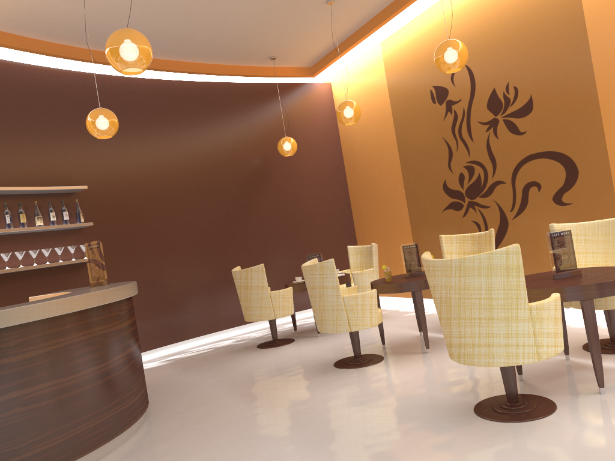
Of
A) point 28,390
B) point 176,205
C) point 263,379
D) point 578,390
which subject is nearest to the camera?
point 28,390

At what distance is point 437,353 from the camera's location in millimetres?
4866

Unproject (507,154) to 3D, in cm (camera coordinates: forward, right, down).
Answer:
(601, 225, -86)

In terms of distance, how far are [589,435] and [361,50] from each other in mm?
6498

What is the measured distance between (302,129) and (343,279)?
313 cm

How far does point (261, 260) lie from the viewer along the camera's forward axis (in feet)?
27.0

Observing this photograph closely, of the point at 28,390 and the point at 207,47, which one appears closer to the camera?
the point at 28,390

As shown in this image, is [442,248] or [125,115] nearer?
[442,248]

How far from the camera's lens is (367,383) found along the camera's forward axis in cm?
426

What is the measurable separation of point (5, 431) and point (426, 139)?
229 inches

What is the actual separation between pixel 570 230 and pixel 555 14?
8.94ft

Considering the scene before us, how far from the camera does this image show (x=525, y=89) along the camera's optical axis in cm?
567

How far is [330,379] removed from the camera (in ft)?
15.0

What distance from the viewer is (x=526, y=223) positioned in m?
5.90

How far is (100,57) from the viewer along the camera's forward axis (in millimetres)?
6760

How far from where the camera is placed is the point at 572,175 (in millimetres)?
5321

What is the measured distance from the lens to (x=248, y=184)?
823 centimetres

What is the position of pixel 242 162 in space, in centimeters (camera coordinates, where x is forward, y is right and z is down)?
(820, -100, -104)

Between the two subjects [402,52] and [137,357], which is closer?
[137,357]

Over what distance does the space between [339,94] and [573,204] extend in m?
4.63

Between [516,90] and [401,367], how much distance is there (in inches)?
130

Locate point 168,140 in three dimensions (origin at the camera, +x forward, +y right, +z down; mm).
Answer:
(7554, -1972, -1273)

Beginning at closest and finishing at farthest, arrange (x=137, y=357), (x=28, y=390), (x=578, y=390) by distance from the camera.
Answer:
1. (x=28, y=390)
2. (x=578, y=390)
3. (x=137, y=357)
